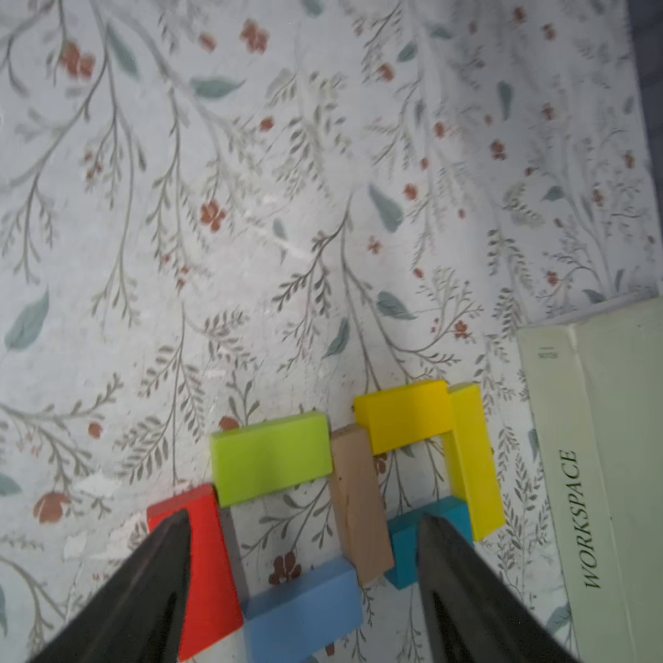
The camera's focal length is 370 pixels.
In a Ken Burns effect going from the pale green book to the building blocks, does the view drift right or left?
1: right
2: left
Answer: 2
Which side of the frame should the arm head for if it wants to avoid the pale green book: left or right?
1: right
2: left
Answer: 2
